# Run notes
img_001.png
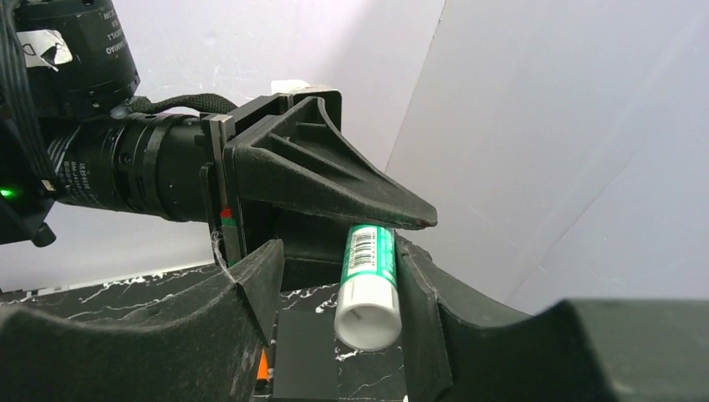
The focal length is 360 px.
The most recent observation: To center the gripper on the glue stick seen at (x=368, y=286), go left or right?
Right
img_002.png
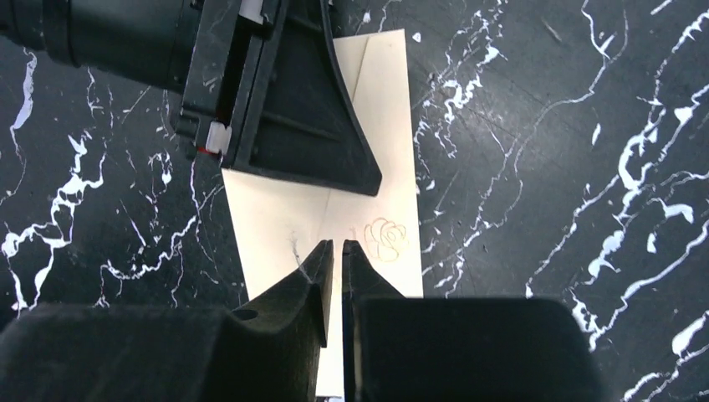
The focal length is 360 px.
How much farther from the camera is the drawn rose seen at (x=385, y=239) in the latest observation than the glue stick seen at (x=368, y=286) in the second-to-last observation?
10.1 cm
